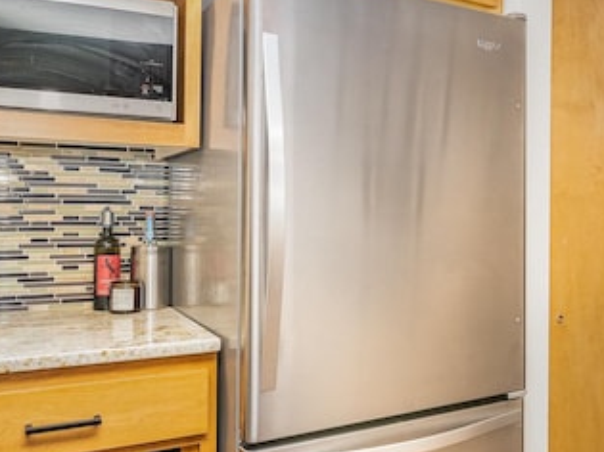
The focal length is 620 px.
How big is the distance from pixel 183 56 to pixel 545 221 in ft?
4.05

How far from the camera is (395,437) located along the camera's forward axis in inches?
63.3

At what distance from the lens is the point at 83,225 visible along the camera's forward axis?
2.06 meters

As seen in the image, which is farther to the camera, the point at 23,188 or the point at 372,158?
the point at 23,188

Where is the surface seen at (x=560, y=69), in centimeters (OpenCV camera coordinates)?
(89, -54, 203)

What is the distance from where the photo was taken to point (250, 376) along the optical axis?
147 cm

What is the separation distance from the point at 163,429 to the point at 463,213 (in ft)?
3.16

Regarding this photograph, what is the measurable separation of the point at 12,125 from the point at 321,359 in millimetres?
969

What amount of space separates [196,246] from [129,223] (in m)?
0.39

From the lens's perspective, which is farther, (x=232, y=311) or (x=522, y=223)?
(x=522, y=223)

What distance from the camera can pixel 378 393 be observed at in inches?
62.4

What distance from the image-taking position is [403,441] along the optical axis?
161 centimetres

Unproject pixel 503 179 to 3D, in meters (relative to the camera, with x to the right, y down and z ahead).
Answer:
(0.60, -0.14, 1.79)

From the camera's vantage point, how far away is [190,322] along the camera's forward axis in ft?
5.97

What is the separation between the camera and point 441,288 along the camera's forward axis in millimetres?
1679

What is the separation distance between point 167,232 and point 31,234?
1.29 feet

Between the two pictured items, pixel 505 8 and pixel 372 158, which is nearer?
pixel 372 158

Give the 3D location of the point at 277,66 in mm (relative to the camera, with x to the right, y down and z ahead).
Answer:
(-52, -377, 1487)

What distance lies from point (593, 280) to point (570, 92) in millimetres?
669

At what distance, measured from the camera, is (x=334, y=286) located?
5.03 ft

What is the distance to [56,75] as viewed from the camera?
170 centimetres
